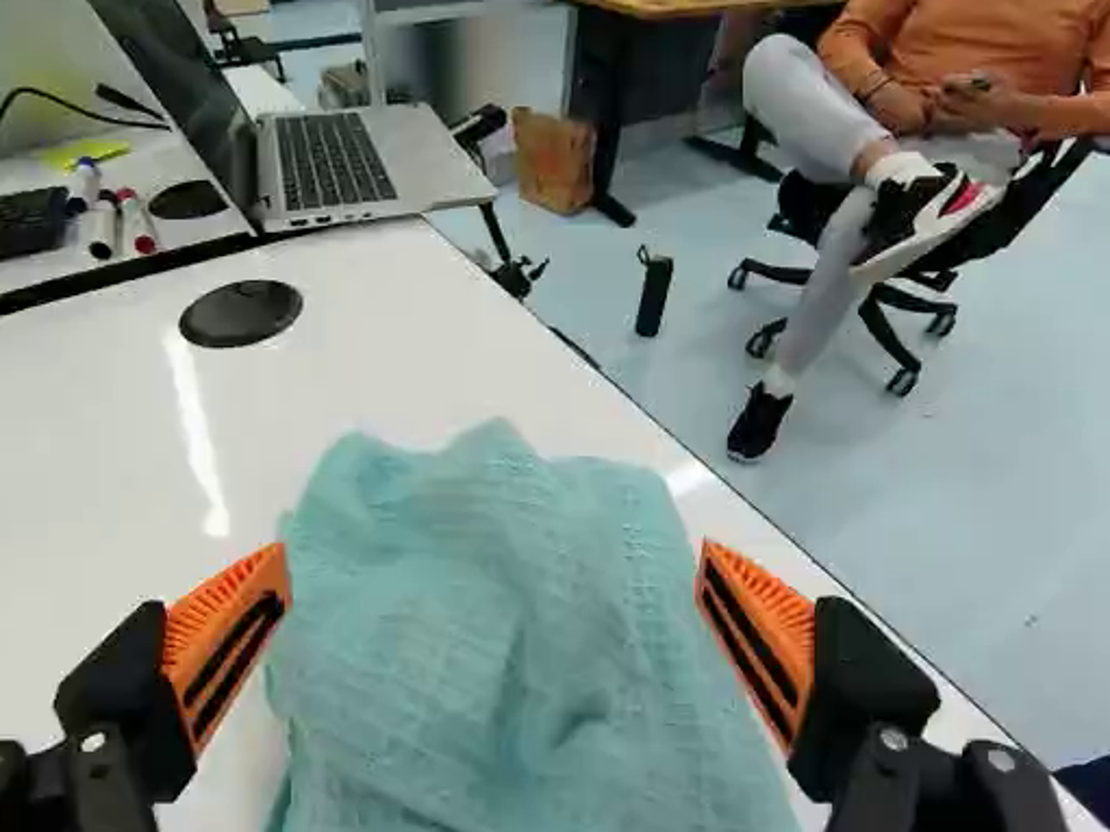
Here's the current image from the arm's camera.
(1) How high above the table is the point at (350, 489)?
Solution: 3.1 cm
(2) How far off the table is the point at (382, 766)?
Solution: 3.8 cm
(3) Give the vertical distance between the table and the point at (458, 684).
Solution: 4.7 cm
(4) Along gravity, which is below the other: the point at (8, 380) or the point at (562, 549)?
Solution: The point at (8, 380)
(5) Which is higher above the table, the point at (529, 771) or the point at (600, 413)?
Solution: The point at (529, 771)
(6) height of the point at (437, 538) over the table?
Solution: 4.1 cm
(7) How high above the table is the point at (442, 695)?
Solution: 4.7 cm
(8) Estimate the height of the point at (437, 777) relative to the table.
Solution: 3.9 cm
